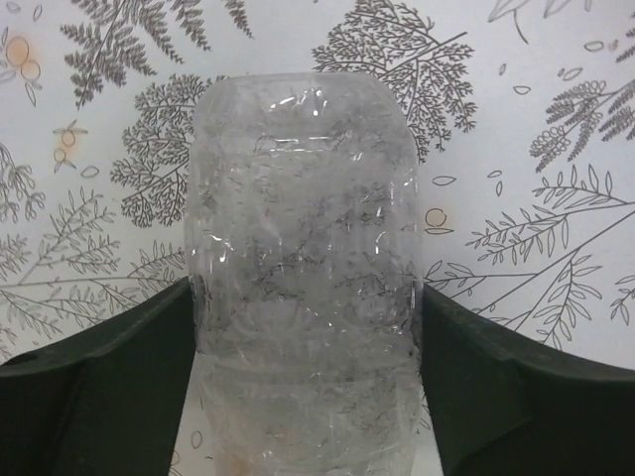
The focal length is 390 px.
delta depth the spot at pixel 130,273 vs the spot at pixel 363,220?
2.7 centimeters

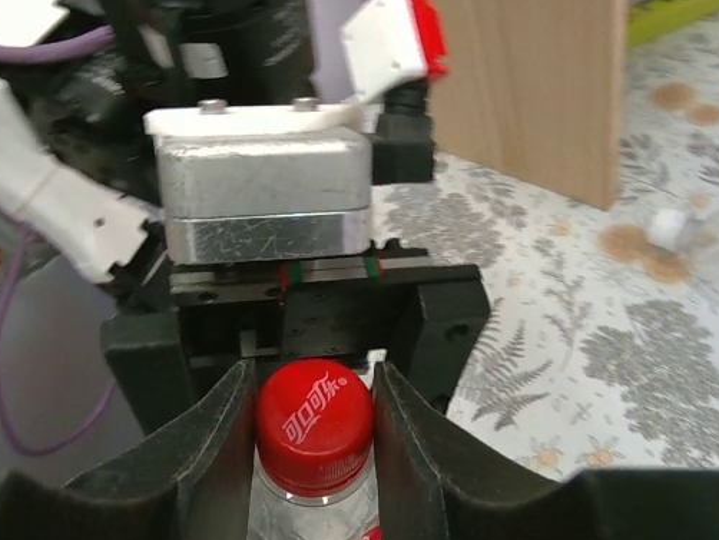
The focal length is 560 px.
delta depth the spot at pixel 565,368 vs the spot at pixel 143,191?
18.8 centimeters

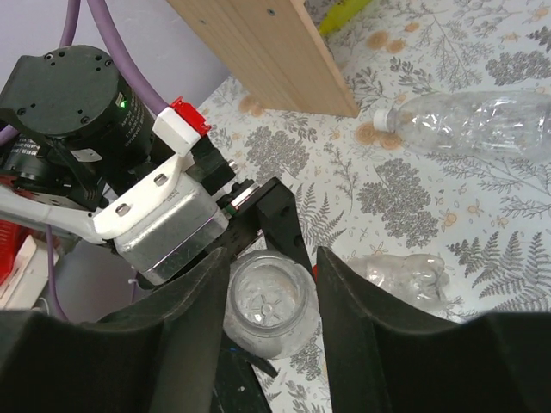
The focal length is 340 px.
delta depth the spot at pixel 406,299 vs the spot at pixel 58,94?
17.8 centimeters

